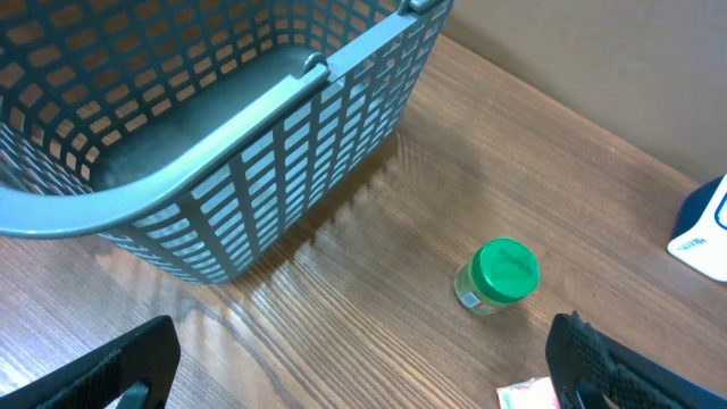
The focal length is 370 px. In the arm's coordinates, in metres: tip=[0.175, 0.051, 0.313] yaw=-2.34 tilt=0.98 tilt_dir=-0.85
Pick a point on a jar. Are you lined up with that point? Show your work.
Jar: pixel (498, 277)
Going straight down, the gripper lands at: (321, 392)
Gap right in the picture ≈ 0.169 m
Gap up in the picture ≈ 0.105 m
Picture right, in the arm's axes = (cos(yaw), sin(yaw)) = (cos(-2.34), sin(-2.34)) = (-0.696, -0.718)
Picture up, in the arm's axes = (-sin(yaw), cos(yaw)) = (0.718, -0.696)
Move = gap right × picture right + gap up × picture up = 0.169 × (-0.696, -0.718) + 0.105 × (0.718, -0.696) = (-0.042, -0.194) m
Goal = tip + move = (0.175, 0.051) + (-0.042, -0.194) = (0.133, -0.143) m
Length of the move = √((-0.042)² + (-0.194)²) = 0.198 m
Lined up (within 0.02 m)? 0.198 ≥ 0.02, so no
